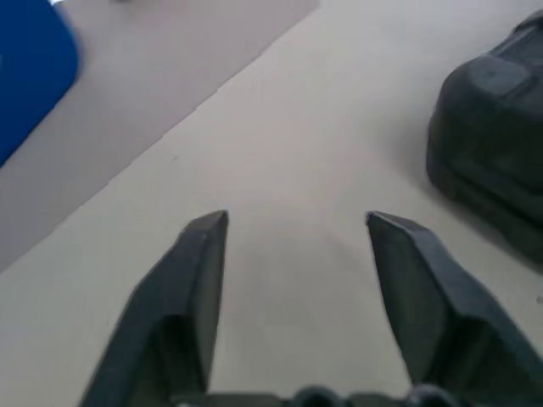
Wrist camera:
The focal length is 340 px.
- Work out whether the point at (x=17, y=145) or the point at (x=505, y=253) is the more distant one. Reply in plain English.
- For the point at (x=17, y=145) versus the point at (x=505, y=253), the deeper object is the point at (x=17, y=145).
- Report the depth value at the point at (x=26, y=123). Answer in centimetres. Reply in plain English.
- The range from the camera to the point at (x=26, y=123) is 30.4 centimetres.
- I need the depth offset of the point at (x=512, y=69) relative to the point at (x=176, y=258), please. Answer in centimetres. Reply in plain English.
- The extra depth of the point at (x=512, y=69) over the point at (x=176, y=258) is 7.1 centimetres.
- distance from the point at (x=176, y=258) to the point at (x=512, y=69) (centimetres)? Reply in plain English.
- Between the point at (x=176, y=258) and the point at (x=512, y=69), the distance is 15.7 centimetres.
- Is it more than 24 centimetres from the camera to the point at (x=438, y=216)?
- no
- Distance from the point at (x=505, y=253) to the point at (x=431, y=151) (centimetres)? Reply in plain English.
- The direct distance between the point at (x=431, y=151) and the point at (x=505, y=253) works out to 5.5 centimetres.
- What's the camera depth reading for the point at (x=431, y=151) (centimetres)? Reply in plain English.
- Looking through the camera, the point at (x=431, y=151) is about 15.9 centimetres away.
